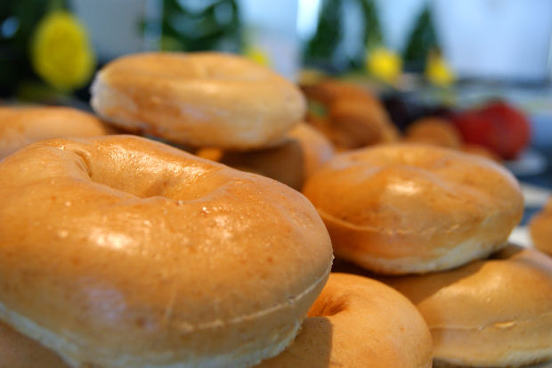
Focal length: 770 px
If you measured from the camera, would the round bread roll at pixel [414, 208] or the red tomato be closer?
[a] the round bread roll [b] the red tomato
[a] the round bread roll
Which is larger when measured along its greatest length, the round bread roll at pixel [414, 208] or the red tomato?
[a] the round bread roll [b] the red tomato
[a] the round bread roll
